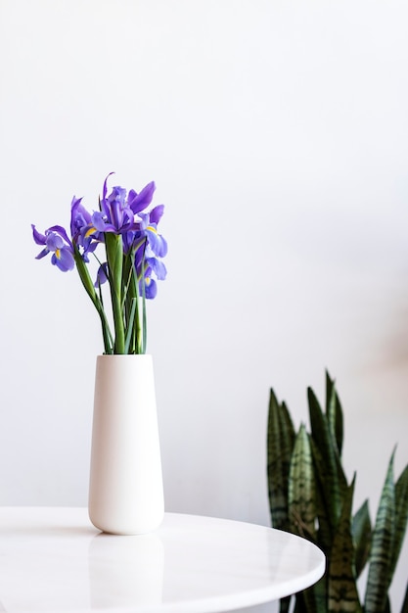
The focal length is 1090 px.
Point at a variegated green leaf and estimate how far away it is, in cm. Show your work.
Location: (383, 546)
Edge pixels: (375, 611), (392, 454)
Apparent size = sqrt((392 - 375)^2 + (611 - 454)^2) = 158 px
Real size: about 25.8 cm
Distance = focal length * real size / apparent size = 1090 * 25.8 / 158 = 178.0 cm
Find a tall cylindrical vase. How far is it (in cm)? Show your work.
Location: (125, 448)
Edge pixels: (123, 356), (127, 533)
Apparent size = sqrt((127 - 123)^2 + (533 - 356)^2) = 177 px
Real size: about 24.5 cm
Distance = focal length * real size / apparent size = 1090 * 24.5 / 177 = 150.9 cm
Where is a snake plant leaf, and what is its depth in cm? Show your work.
Location: (329, 460)
Edge pixels: (310, 388), (335, 528)
Apparent size = sqrt((335 - 310)^2 + (528 - 388)^2) = 142 px
Real size: about 24.1 cm
Distance = focal length * real size / apparent size = 1090 * 24.1 / 142 = 185.0 cm
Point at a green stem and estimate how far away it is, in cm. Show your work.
Location: (115, 286)
Edge pixels: (112, 232), (120, 353)
Apparent size = sqrt((120 - 112)^2 + (353 - 232)^2) = 121 px
Real size: about 17.1 cm
Distance = focal length * real size / apparent size = 1090 * 17.1 / 121 = 154.0 cm
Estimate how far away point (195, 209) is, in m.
2.130
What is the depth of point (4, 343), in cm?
201.8
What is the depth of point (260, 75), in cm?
218.3
